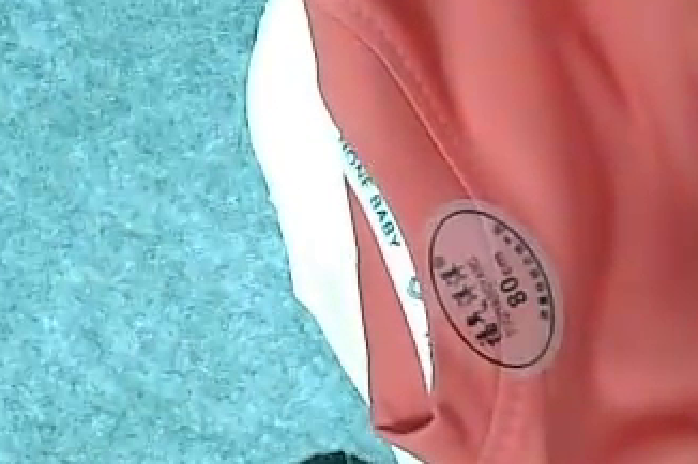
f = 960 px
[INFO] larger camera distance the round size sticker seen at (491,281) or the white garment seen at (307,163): white garment
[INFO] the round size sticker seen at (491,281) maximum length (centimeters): 3.6
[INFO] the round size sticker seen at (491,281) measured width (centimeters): 2.2
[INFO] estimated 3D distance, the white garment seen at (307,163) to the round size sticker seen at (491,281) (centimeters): 6.3
